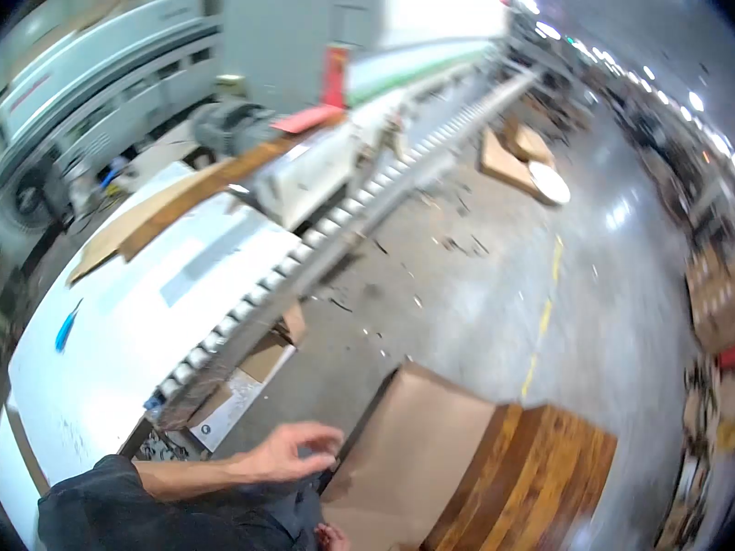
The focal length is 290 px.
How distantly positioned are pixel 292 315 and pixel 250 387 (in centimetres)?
36.3

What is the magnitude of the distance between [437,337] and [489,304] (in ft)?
1.398

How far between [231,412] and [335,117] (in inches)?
45.44

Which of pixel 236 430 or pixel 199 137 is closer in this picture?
pixel 199 137

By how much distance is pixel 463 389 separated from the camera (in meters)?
1.228

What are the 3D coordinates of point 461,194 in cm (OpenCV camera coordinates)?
(72.9, -62.9, 207.6)

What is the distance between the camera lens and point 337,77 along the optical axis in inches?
29.79

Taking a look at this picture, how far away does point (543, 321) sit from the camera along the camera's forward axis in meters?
1.602

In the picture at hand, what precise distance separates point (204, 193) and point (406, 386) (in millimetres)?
1092

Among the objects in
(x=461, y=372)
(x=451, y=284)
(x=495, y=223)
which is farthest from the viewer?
(x=495, y=223)

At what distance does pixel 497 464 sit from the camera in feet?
2.904

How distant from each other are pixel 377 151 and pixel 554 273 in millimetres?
1566

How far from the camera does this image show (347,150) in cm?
103.0

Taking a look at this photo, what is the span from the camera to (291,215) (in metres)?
0.888

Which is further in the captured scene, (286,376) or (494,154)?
(494,154)

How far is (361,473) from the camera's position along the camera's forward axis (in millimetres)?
969

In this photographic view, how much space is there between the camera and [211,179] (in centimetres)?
64.7

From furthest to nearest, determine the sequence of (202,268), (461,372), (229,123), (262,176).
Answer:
(461,372)
(229,123)
(262,176)
(202,268)

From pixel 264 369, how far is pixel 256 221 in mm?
663

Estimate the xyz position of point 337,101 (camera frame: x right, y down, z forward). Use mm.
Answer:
(-100, -578, 815)

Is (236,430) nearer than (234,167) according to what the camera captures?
No

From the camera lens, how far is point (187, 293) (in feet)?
1.953

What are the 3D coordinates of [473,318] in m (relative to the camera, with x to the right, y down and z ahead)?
(0.607, 0.244, 1.541)
